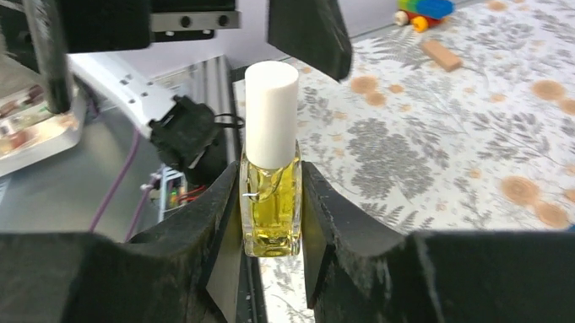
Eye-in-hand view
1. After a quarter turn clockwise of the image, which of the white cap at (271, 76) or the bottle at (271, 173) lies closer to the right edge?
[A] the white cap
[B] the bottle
A
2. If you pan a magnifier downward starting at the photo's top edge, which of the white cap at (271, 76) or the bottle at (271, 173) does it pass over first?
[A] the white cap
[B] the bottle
A
